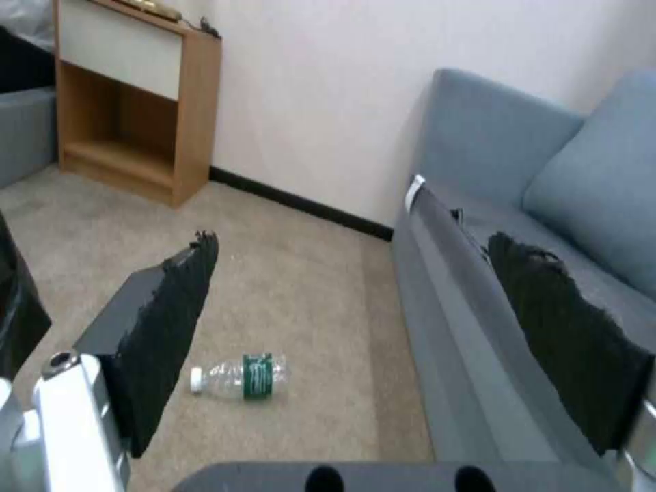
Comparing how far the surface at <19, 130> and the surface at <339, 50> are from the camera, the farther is the surface at <339, 50>.
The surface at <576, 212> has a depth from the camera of 36.5in.
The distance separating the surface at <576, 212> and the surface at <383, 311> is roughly 22.7in.
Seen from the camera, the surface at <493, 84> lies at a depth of 45.4in.
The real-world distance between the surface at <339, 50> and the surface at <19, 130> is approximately 40.2in.
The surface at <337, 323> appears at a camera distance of 35.7in.
